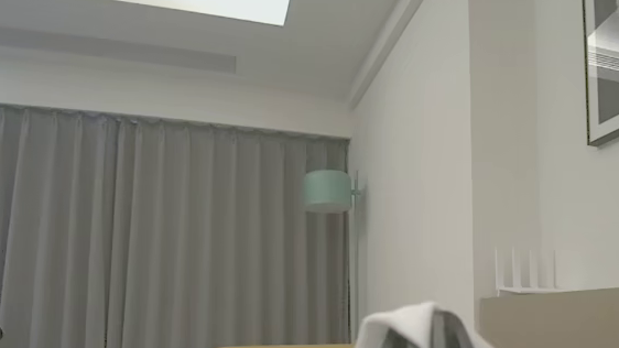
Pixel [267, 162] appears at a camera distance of 12.5 feet.
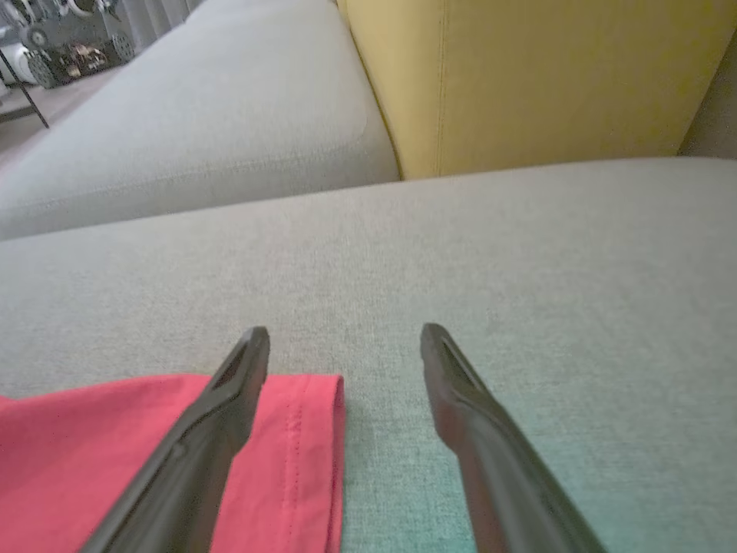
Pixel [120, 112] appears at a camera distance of 1.8 feet.
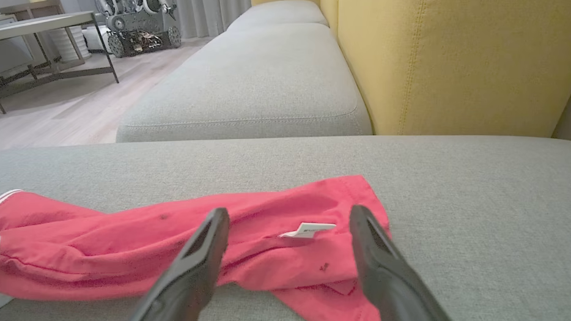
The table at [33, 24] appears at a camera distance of 5.6 feet.
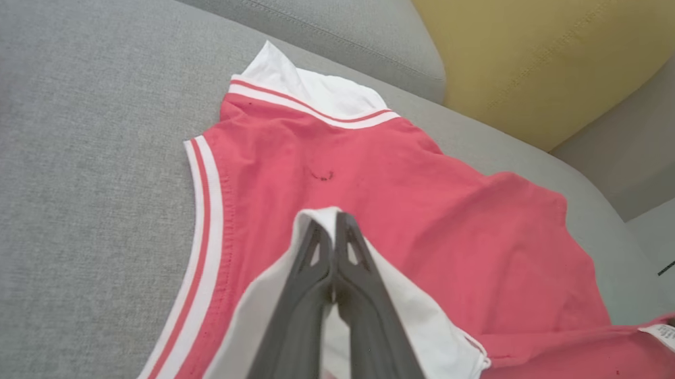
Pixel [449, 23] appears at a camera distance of 2.5 feet.
